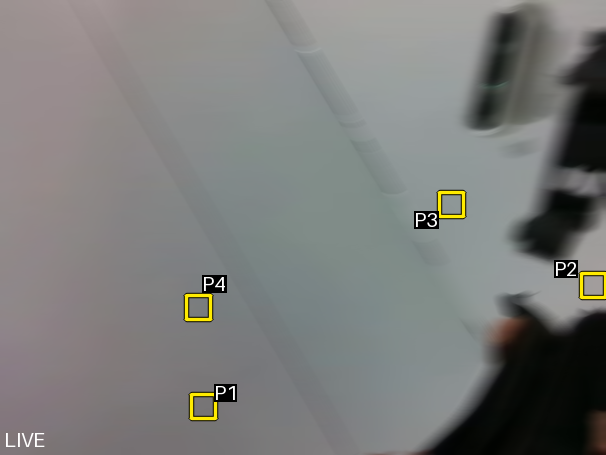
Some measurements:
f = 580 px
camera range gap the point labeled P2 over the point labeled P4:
31.5 centimetres
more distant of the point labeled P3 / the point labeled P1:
the point labeled P3
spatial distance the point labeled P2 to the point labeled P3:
23.3 centimetres
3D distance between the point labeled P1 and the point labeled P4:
8.7 centimetres
